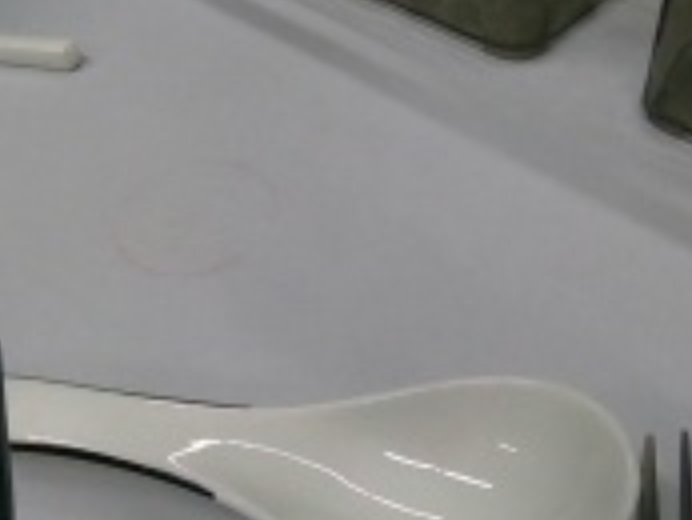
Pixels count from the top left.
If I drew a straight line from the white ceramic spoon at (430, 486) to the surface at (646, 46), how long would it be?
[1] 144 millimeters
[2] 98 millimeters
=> 1
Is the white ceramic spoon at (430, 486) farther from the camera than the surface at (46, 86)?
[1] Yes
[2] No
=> 2
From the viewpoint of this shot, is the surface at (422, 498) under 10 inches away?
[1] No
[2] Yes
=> 2
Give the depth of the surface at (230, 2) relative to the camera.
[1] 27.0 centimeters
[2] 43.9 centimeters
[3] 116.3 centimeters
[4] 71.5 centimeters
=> 1
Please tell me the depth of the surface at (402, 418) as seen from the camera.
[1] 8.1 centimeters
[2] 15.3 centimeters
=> 2
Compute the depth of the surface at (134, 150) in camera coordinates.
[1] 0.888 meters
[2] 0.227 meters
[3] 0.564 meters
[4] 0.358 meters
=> 2
